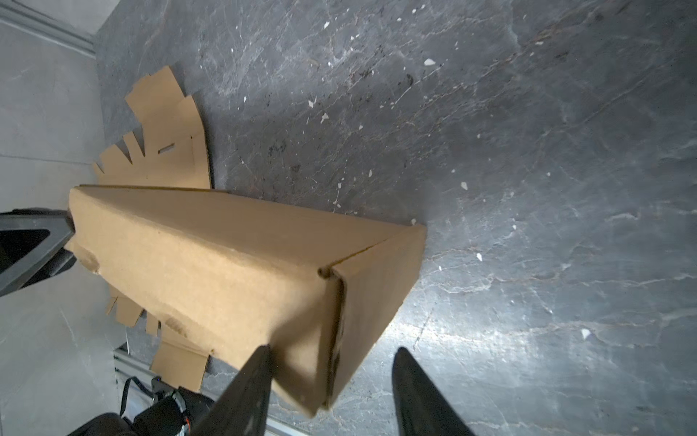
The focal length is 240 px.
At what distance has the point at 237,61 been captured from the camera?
0.333m

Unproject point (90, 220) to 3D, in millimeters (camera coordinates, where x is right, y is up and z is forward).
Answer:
(-183, -1, 185)

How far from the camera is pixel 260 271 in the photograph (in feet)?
0.289

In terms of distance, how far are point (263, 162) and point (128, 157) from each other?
1.289ft

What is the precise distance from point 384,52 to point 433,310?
0.756ft

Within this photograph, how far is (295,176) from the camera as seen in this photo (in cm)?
29.4

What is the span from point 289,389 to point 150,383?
629 mm

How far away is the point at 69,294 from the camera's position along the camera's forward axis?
1.828ft

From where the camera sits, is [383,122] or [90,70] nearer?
[383,122]

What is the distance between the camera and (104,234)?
17.1 centimetres

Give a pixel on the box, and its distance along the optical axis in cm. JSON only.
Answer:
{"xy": [226, 256], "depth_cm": 9.8}

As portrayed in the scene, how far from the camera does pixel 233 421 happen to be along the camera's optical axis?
6.1cm

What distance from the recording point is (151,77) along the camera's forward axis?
395 mm

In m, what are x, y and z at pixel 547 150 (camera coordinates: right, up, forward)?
(0.155, 0.046, 0.177)

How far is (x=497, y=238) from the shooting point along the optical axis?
19.5 centimetres

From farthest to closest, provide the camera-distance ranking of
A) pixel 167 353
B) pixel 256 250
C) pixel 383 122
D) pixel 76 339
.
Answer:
pixel 76 339
pixel 167 353
pixel 383 122
pixel 256 250

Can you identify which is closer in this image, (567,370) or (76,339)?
(567,370)

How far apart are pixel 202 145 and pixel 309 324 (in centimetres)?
37.7
